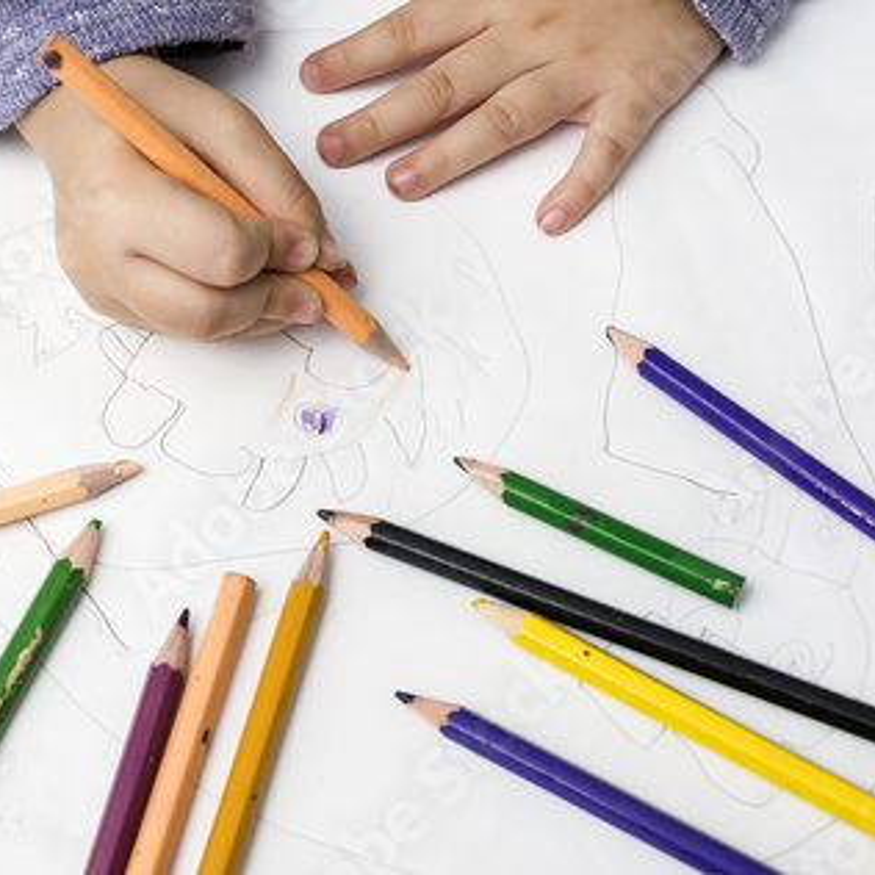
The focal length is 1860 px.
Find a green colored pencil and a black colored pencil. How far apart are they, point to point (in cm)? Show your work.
Green colored pencil: pixel (607, 533), depth ≈ 44.3 cm
Black colored pencil: pixel (635, 632), depth ≈ 43.1 cm
Offset in the image plane ≈ 2.3 cm
Depth offset = 44.3 − 43.1 = 1.2 cm
Distance = √(offset in the image plane² + depth offset²) = √(2.3² + 1.2²) = 2.6 cm
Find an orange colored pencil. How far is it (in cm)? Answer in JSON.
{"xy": [200, 181], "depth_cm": 45.0}
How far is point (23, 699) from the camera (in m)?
0.438
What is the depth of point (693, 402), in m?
0.457
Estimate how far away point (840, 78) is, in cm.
50.5
